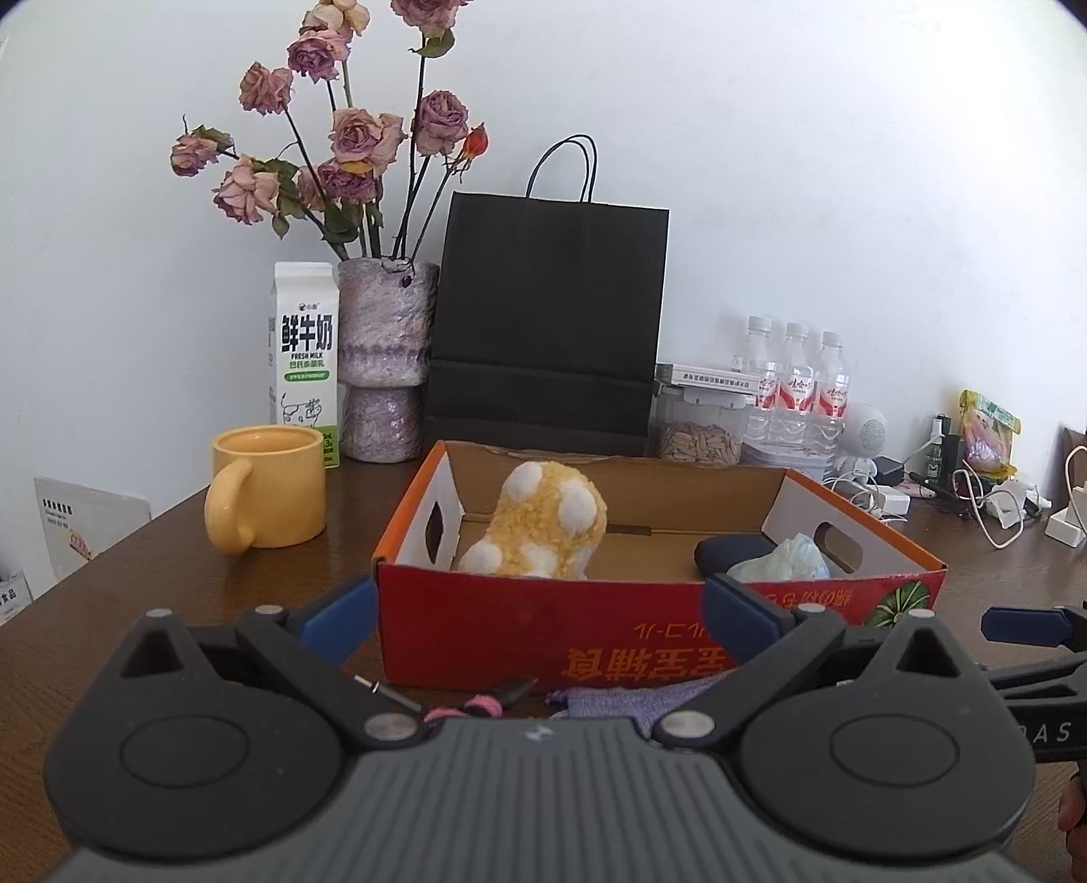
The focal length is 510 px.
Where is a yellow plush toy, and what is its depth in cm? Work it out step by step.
Location: (549, 522)
Opposite edges: (495, 510), (591, 552)
Size in the image = √((591 - 495)² + (552 - 510)²) = 105 px
True size ≈ 5.6 cm
Depth = focal length · true size / size in the image = 510 · 5.6 / 105 = 27.2 cm
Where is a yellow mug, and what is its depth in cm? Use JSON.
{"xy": [265, 494], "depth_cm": 33.4}
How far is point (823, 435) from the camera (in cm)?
65.4
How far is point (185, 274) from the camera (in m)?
0.632
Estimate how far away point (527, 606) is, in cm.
21.4
